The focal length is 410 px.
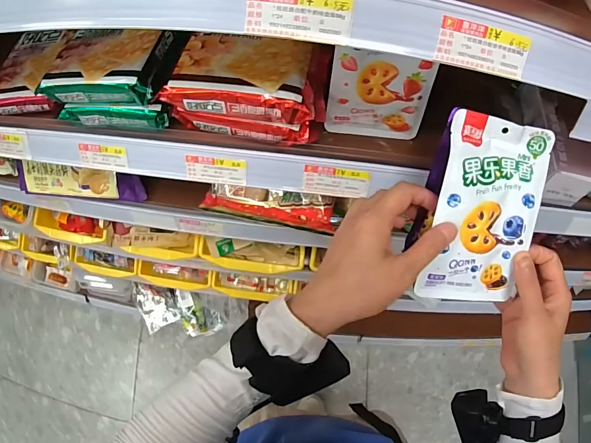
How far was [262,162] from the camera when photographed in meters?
0.395

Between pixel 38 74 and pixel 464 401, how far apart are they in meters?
0.555

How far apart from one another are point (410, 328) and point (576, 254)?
0.754m

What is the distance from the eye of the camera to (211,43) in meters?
0.344

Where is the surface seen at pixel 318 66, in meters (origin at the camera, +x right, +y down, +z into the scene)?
(0.018, -0.142, 0.353)

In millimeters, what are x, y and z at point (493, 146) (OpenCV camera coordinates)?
(155, -58, 287)

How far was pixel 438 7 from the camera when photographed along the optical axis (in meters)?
0.208

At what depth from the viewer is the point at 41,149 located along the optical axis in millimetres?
404

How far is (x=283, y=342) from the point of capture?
266 millimetres

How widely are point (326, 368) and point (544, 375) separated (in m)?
0.187

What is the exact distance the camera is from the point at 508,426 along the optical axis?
0.299 meters

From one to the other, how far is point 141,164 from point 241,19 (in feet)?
0.764

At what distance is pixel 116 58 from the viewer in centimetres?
32.9

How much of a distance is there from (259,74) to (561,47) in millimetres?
240

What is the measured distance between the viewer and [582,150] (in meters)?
0.401

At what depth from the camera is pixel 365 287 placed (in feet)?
0.894

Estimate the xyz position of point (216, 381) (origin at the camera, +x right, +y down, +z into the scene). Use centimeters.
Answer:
(-6.1, 11.7, 27.7)
